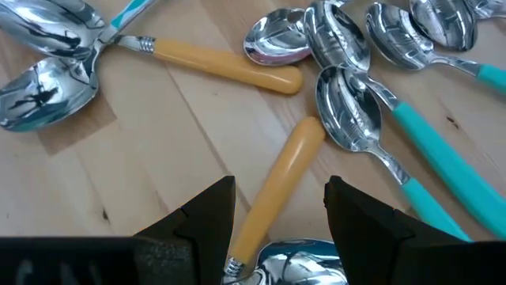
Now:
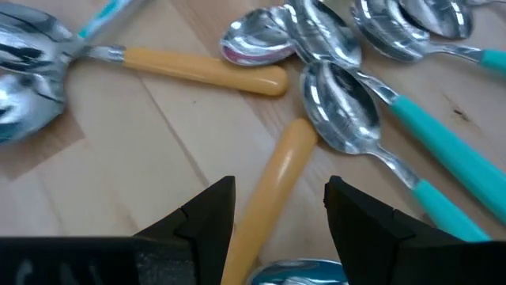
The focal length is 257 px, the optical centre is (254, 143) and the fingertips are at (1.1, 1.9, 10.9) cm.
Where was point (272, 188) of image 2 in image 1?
[282, 176]
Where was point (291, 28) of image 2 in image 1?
[311, 34]
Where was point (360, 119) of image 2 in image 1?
[365, 121]
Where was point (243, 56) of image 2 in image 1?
[265, 56]
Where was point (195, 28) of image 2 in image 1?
[220, 23]
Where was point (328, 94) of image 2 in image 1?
[338, 98]
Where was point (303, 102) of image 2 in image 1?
[316, 103]
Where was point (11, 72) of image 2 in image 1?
[50, 56]
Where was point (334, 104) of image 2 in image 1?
[343, 106]
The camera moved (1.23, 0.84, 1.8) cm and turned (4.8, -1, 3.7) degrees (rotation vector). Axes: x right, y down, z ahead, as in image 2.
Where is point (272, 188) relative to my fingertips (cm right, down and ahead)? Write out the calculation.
Same point in image 1: (282, 176)
Lens distortion: small
Corrected for the turn = (282, 176) rotated by (-4.8, 1, -3.7) degrees = (290, 196)
Disparity in x = 290 − 272 = 18 px
Pixels from centre = 290 − 254 = 36 px
Depth = (focal length × move right − pixels from centre × move ahead) ÷ disparity = (257 × 1.23 − 36 × 1.8) ÷ 18 = (316.11 − 64.8) ÷ 18 = 251.31 ÷ 18 = 14.0 cm
Right of the camera = (x − centre x) × depth ÷ focal length = (272 − 254) × 14.0 ÷ 257 = 1.0 cm
Down from the camera = (y − centre y) × depth ÷ focal length = (188 − 143) × 14.0 ÷ 257 = 2.5 cm
Offset = (right, down, depth) − fingertips = (1.0, 2.5, 14.0) − (1.1, 1.9, 10.9) = (-0.1, 0.6, 3.1) cm
Between the fingers? no
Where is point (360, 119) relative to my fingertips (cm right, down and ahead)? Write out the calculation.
Same point in image 1: (365, 121)
Lens distortion: small
Corrected for the turn = (365, 121) rotated by (-4.8, 1, -3.7) degrees = (369, 135)
Disparity in y = 135 − 119 = 16 px
Pixels from centre = 135 − 143 = -8 px
Depth = (focal length × move down − pixels from centre × move ahead) ÷ disparity = (257 × 0.84 − (-8) × 1.8) ÷ 16 = (215.88 − (-14.4)) ÷ 16 = 230.28 ÷ 16 = 14.4 cm
Right of the camera = (x − centre x) × depth ÷ focal length = (360 − 254) × 14.4 ÷ 257 = 5.9 cm
Down from the camera = (y − centre y) × depth ÷ focal length = (119 − 143) × 14.4 ÷ 257 = -1.3 cm
Offset = (right, down, depth) − fingertips = (5.9, -1.3, 14.4) − (1.1, 1.9, 10.9) = (4.8, -3.2, 3.5) cm
Between the fingers? no
